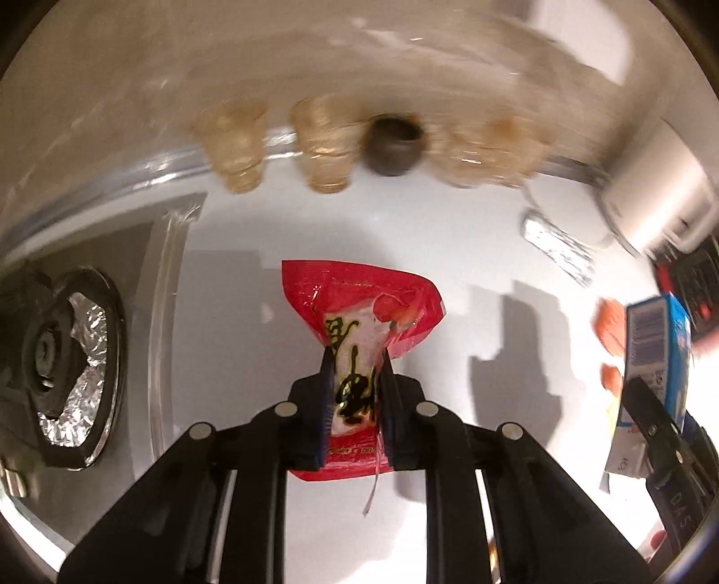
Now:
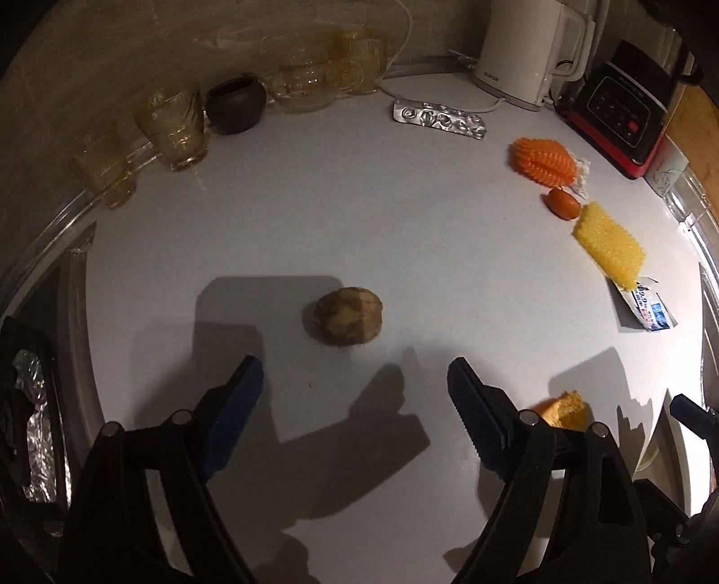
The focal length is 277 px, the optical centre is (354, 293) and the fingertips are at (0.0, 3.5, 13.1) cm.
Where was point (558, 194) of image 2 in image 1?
[613, 372]
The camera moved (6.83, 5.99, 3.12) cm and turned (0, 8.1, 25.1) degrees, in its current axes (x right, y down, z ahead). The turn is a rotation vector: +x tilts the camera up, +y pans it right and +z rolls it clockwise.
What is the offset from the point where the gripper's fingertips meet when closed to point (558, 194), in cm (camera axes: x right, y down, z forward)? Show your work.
Match in image 1: (613, 372)
Lens distortion: too large to triangulate
Depth by eye ≈ 20.1 cm
Right of the camera ≈ 19.7 cm
Down from the camera ≈ -9.5 cm
Offset = (right, down, depth) - fingertips = (19.7, -9.5, 20.1) - (0.0, 3.5, 13.1) = (19.7, -13.0, 7.0) cm
Between the fingers? no
